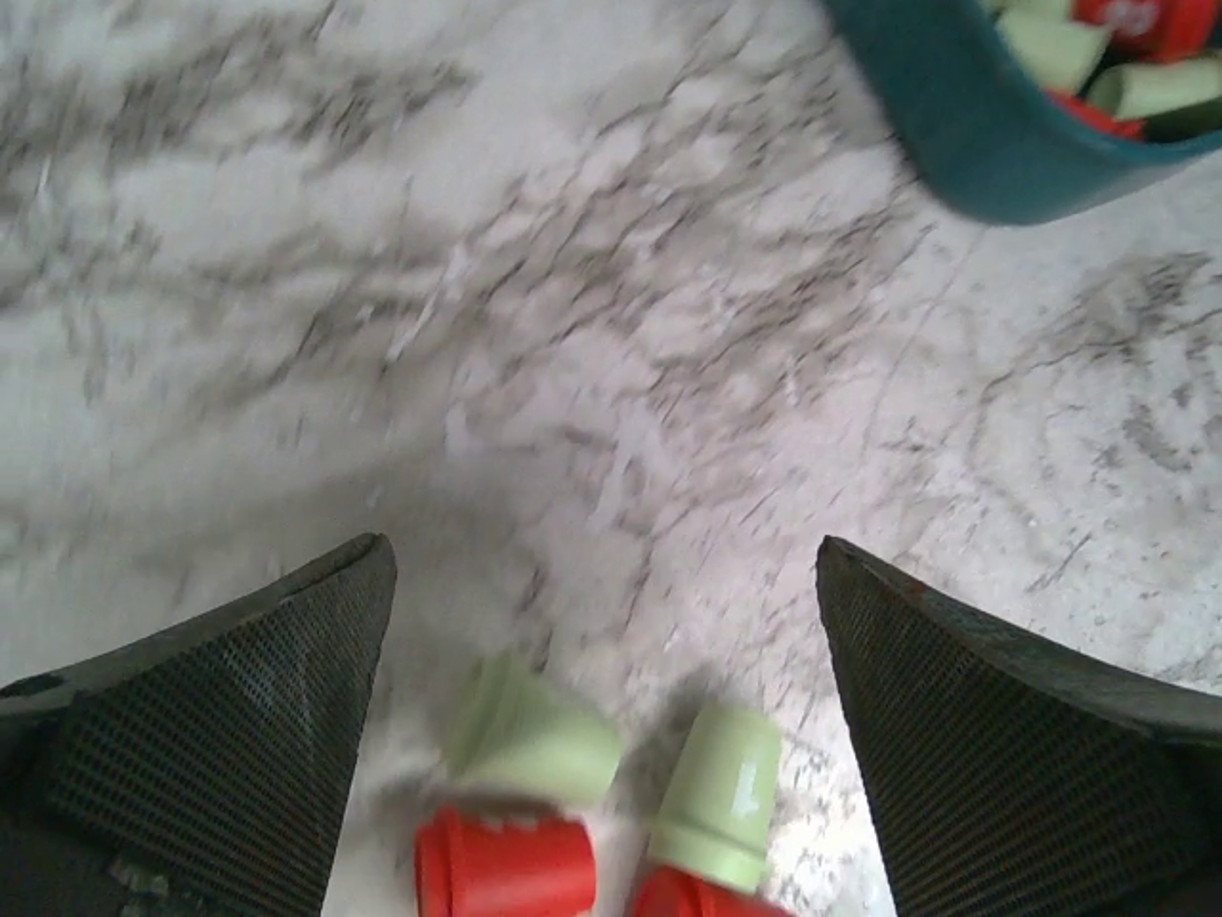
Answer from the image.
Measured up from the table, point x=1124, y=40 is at 1.2 inches.
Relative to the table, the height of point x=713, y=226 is 0.0 inches.
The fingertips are 3.2 inches off the table.
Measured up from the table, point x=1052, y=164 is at 1.9 inches.
